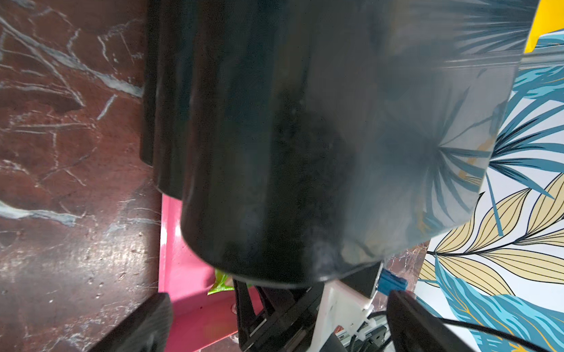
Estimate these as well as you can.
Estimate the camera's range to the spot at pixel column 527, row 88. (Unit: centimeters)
63.2 cm

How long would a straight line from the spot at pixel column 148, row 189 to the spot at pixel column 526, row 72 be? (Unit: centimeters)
94.6 cm

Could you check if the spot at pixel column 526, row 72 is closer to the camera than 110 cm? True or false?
true

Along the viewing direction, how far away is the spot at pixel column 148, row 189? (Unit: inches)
7.9 in

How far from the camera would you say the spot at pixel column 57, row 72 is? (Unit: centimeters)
14.9 cm

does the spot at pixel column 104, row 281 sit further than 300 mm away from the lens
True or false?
false

